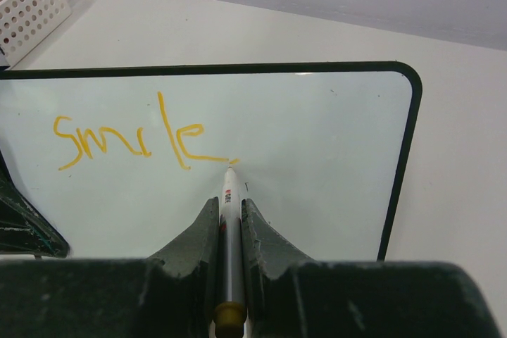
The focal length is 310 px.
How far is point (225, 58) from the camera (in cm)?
47.7
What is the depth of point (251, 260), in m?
0.08
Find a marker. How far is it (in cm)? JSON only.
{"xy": [230, 310], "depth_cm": 7.8}
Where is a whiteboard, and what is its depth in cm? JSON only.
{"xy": [307, 124], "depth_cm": 20.3}
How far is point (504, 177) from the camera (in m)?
0.36
